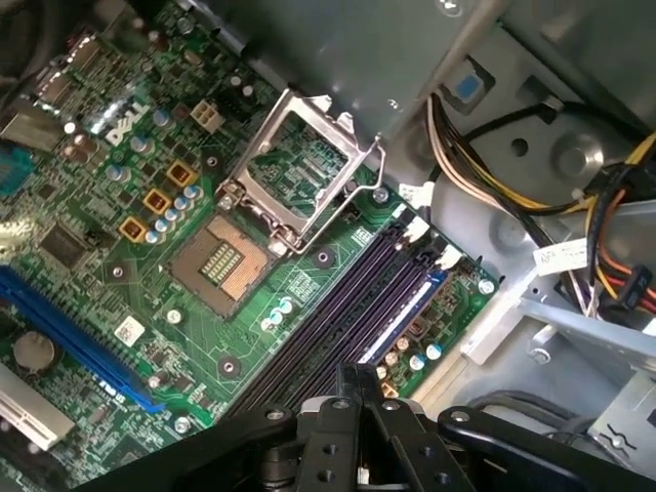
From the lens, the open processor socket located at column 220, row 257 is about 20.8cm away.
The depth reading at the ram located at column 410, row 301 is 19.2cm.
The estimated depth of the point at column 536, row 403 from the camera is 21.7cm.
